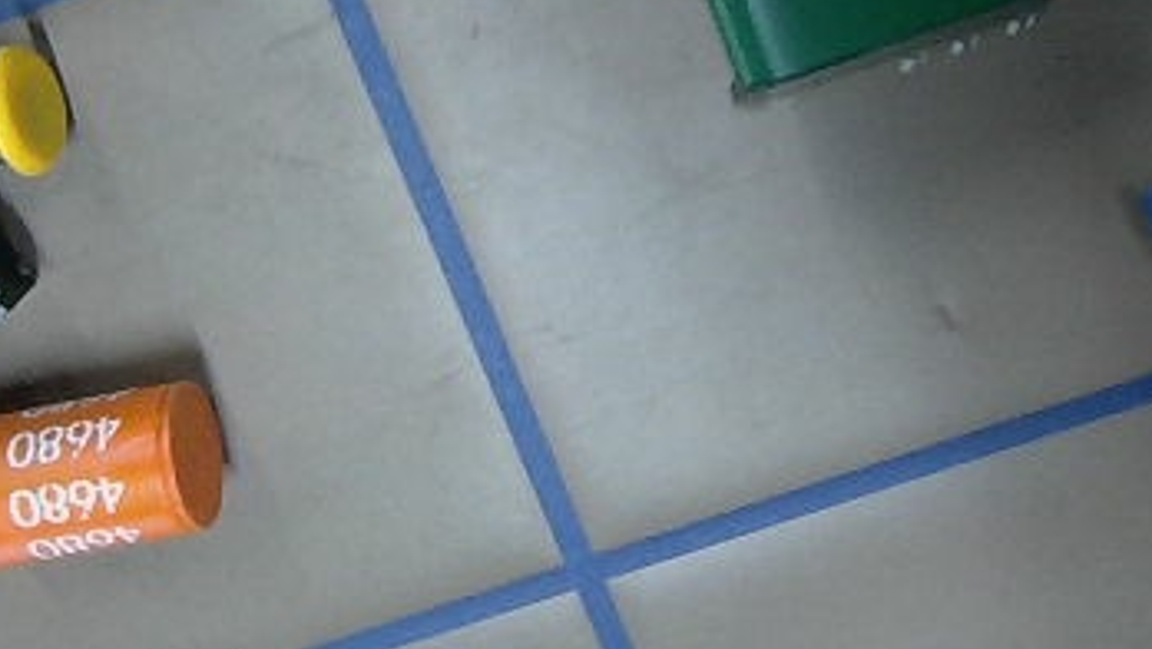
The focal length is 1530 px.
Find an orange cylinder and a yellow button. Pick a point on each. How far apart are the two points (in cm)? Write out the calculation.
Orange cylinder: at (110, 468), depth: about 43.5 cm
Yellow button: at (21, 104), depth: about 42.8 cm
Difference in the image plane: about 10.6 cm
Depth difference = 43.5 - 42.8 = 0.7 cm
Distance = sqrt(difference in the image plane^2 + depth difference^2) = sqrt(10.6^2 + 0.7^2) = 10.6 cm
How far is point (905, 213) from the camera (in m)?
0.463
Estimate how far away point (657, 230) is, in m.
0.464
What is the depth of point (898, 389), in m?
0.477
